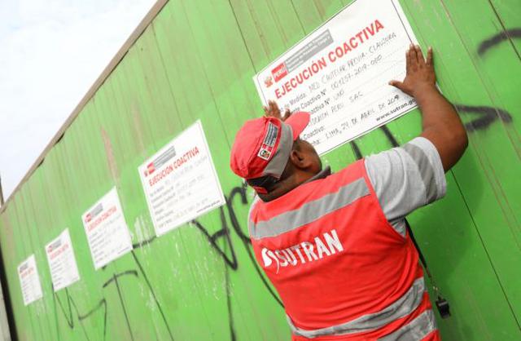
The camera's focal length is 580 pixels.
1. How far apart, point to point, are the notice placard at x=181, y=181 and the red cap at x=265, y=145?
Roughly 1.16 m
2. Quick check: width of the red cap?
Roughly 0.15 m
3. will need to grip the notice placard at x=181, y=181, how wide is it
Roughly 0.51 m
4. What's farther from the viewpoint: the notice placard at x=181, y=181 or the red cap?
The notice placard
